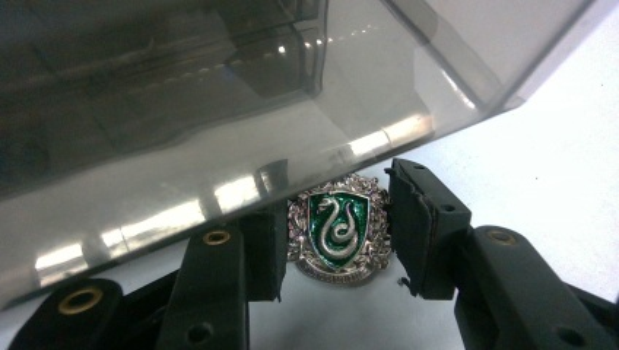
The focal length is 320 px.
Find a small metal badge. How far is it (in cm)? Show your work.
Location: (337, 236)
Opposite edges: (289, 232), (387, 226)
Span in the image = √((387 − 289)² + (232 − 226)²) = 98 px
Actual span ≈ 2.6 cm
Distance from the camera = focal length × actual span / span in the image = 320 × 2.6 / 98 = 8.5 cm
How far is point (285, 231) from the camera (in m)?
0.084
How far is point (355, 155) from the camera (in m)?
0.106
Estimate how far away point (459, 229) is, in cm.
7.1
